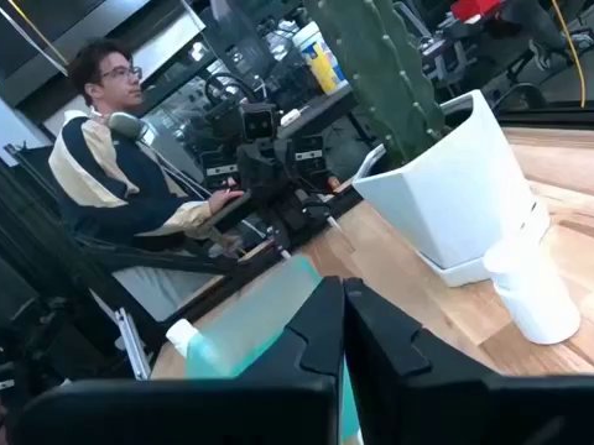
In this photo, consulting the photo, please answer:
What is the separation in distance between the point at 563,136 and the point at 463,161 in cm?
26.4

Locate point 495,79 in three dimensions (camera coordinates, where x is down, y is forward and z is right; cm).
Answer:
(-108.2, 298.6, 150.7)

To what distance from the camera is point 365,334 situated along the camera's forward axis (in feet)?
0.256

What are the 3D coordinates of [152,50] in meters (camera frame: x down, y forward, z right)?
(-1.315, 3.091, -1.096)

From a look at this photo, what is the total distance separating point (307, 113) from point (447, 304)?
1194mm

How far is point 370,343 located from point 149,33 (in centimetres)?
348.7

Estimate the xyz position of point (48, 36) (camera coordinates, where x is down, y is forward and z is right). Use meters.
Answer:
(-1.335, 2.922, -1.779)

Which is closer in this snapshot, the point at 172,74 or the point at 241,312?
the point at 241,312

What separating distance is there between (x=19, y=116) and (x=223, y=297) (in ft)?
9.802

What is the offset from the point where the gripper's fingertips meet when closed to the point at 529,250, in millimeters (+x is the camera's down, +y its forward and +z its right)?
(0, 151, 139)

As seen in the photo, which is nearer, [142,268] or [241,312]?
[241,312]

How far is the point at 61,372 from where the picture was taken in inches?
33.41

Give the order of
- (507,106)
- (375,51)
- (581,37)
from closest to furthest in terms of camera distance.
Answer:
1. (375,51)
2. (507,106)
3. (581,37)

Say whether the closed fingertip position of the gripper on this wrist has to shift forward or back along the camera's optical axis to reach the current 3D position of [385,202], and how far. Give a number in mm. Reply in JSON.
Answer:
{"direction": "forward", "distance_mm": 261}

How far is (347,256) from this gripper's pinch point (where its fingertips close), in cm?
49.5

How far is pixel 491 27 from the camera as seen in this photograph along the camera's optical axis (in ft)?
8.291

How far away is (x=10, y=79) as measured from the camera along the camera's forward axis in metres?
2.900

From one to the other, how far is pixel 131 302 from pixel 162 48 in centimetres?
282.6

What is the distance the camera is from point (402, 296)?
0.432 metres

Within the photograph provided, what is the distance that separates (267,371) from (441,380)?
25 mm

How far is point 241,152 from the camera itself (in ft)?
1.857

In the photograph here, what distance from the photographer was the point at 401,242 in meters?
0.529

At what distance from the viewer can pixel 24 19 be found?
2.807 metres

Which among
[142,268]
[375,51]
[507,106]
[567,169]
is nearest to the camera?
[375,51]

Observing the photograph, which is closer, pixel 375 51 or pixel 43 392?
pixel 375 51

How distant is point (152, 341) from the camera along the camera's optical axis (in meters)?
0.790

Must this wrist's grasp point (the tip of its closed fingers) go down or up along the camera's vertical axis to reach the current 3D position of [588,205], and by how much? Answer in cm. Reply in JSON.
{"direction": "up", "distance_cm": 3.4}
